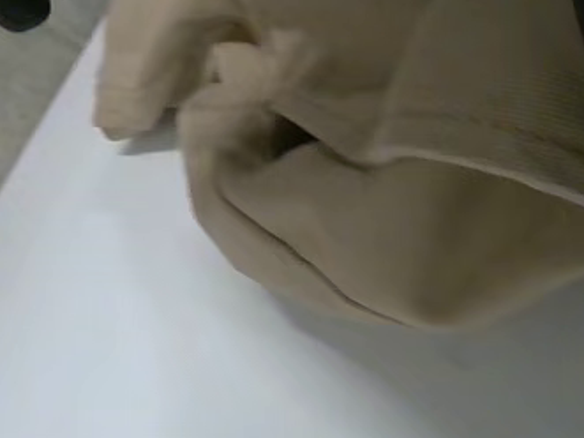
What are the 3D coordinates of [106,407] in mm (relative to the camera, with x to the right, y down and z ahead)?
(-79, 79, 297)

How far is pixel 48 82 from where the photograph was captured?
2.047 ft

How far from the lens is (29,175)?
55.7 centimetres

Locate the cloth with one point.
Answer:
(438, 119)

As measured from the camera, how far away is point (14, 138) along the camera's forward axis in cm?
62.0

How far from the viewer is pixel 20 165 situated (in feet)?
1.965

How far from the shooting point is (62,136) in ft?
1.782

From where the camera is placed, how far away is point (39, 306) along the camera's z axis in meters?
0.406

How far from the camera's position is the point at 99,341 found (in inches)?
13.04

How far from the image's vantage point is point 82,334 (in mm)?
347
